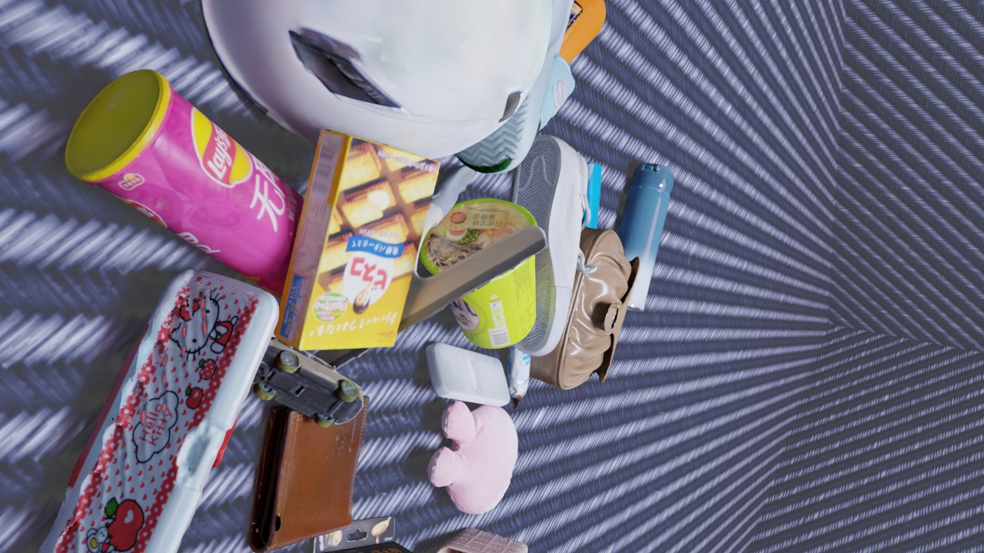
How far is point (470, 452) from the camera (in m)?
0.735
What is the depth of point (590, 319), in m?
0.833
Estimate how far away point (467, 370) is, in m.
0.733
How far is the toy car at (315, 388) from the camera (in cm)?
53.0
